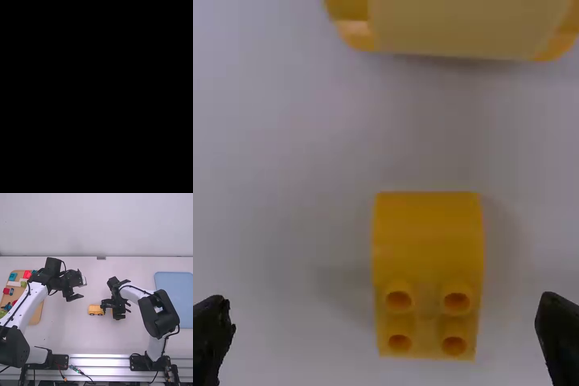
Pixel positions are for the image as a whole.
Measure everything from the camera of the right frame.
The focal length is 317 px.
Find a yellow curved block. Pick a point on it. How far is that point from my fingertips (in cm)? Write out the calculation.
Where the fingertips would meet: pixel (383, 312), depth ≈ 9.5 cm
Yellow curved block: pixel (428, 274), depth ≈ 8.5 cm
Ahead = object depth - fingertip depth = 8.5 - 9.5 = -1.0 cm
Right of the fingertips ≈ 1.2 cm
Down from the fingertips ≈ -1.4 cm
Straight-line distance = √(ahead² + right² + down²) = √((-1.0)² + 1.2² + (-1.4)²) = 2.1 cm
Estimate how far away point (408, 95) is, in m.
0.090
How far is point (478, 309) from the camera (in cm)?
8.9
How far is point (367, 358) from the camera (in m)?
0.133
